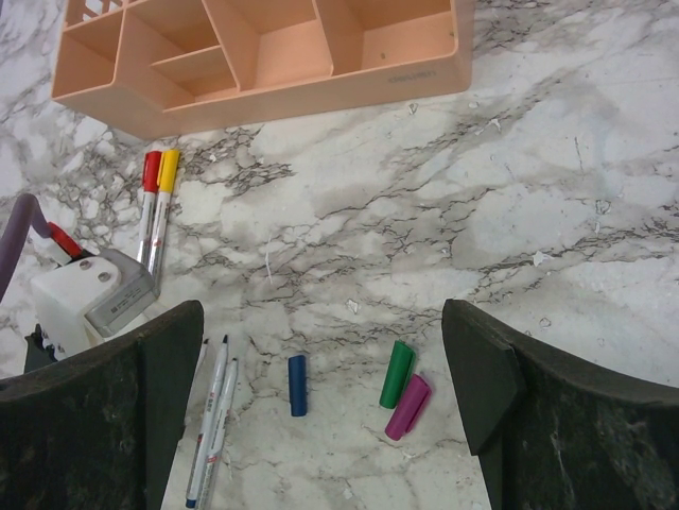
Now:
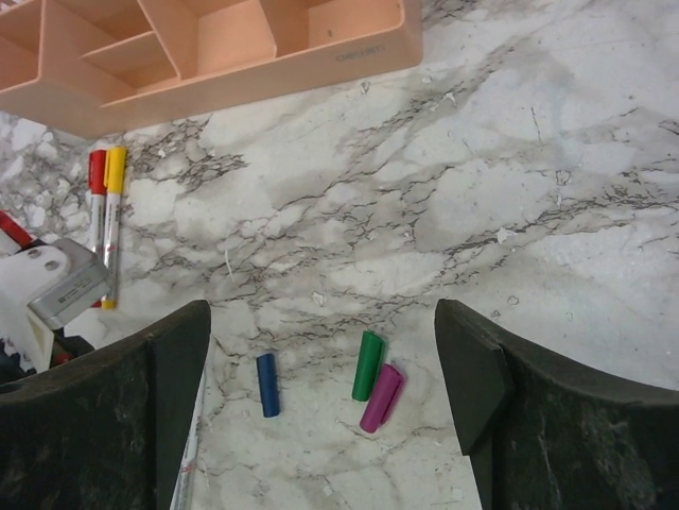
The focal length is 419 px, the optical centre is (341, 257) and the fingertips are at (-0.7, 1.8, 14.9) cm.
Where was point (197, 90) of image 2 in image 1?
[253, 102]
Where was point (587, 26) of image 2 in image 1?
[635, 63]
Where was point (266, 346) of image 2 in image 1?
[299, 348]
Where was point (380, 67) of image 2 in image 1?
[429, 90]
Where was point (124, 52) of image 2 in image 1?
[190, 63]
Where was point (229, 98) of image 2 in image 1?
[282, 110]
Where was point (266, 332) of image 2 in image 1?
[300, 334]
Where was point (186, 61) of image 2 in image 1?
[246, 74]
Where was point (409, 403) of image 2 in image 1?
[435, 414]
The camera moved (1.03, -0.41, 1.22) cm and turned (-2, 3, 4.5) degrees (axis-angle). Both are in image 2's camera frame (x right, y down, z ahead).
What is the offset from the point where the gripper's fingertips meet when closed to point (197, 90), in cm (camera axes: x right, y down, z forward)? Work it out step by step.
Match in image 1: (253, 102)
Lens distortion: small
Without the rotation = (253, 102) rotated by (2, -3, -4.5) degrees = (216, 91)
Shift in x = 216 - 197 = 19 px
Pixels from centre = 216 - 341 = -125 px
Depth = (focal length · move right - pixels from centre · move ahead) / shift = (419 · 1.03 - (-125) · 1.22) / 19 = (431.57 - (-152.5)) / 19 = 584.07 / 19 = 30.7 cm
Right of the camera = (x - centre x) · depth / focal length = (197 - 341) · 30.7 / 419 = -10.6 cm
Down from the camera = (y - centre y) · depth / focal length = (90 - 257) · 30.7 / 419 = -12.2 cm
From the fingertips = (right, down, depth) - fingertips = (-10.6, -12.2, 30.7) - (-0.7, 1.8, 14.9) = (-9.9, -14.0, 15.8) cm
If I closed now, would that point be between the fingertips? no
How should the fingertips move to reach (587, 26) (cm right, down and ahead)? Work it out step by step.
Match in image 1: (635, 63)
Lens distortion: small
Without the rotation = (635, 63) rotated by (2, -3, -4.5) degrees = (592, 30)
Shift in x = 592 - 587 = 5 px, too small to triangulate
Depth by eye ≈ 22.6 cm
Right of the camera ≈ 13.5 cm
Down from the camera ≈ -12.6 cm
From the fingertips = (right, down, depth) - fingertips = (13.5, -12.6, 22.6) - (-0.7, 1.8, 14.9) = (14.2, -14.4, 7.7) cm
If I closed now, would that point be between the fingertips? no
